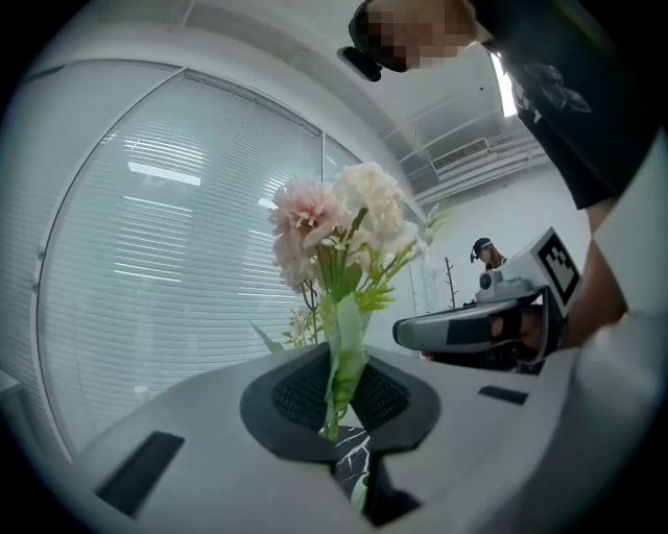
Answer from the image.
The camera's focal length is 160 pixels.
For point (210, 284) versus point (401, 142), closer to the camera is point (210, 284).
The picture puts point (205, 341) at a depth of 0.39m.
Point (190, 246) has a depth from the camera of 0.42m.
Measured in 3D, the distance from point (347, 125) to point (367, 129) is 0.64m.
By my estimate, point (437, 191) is 2.16m from the camera.
